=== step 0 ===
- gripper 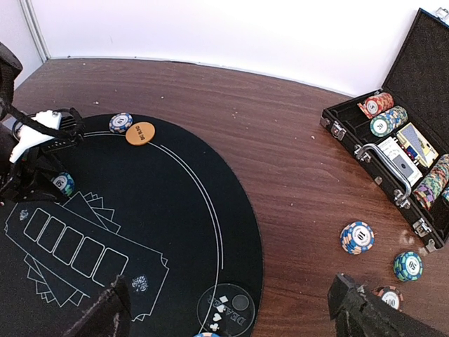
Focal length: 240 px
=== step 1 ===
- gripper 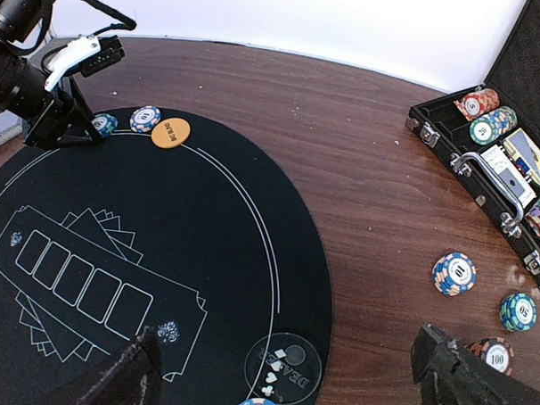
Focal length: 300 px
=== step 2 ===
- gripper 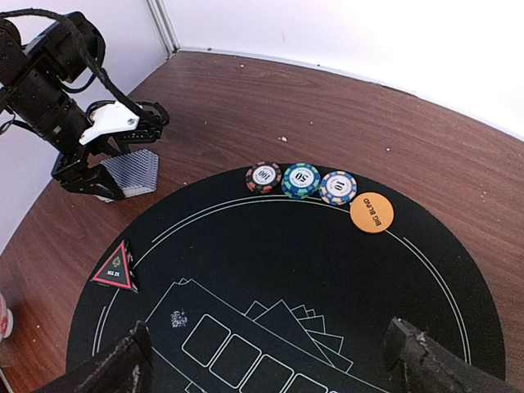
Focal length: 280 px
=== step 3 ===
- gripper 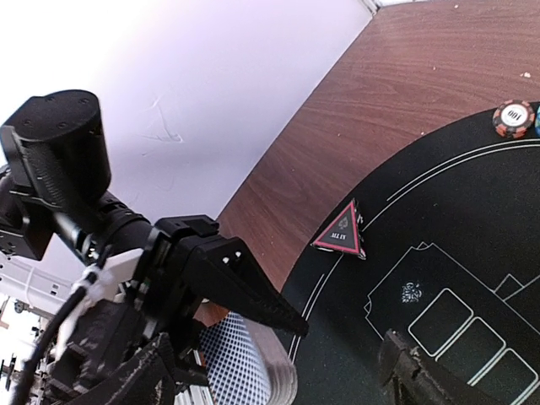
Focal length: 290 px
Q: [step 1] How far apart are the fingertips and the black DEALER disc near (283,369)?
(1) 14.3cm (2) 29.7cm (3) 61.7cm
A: (1) 14.3cm
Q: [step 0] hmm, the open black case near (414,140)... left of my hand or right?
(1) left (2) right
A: (2) right
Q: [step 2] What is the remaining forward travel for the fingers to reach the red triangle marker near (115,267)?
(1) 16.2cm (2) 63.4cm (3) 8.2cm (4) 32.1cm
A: (1) 16.2cm
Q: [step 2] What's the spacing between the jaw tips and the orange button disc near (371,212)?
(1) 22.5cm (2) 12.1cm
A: (1) 22.5cm
